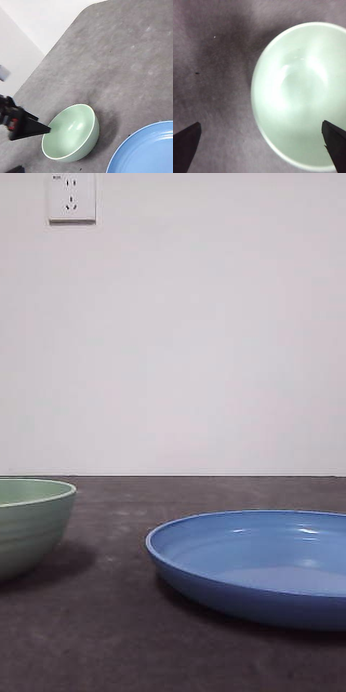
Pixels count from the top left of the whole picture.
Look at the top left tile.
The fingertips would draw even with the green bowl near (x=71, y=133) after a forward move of 15.3 in.
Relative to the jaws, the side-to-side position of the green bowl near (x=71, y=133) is 3.5 in to the left.
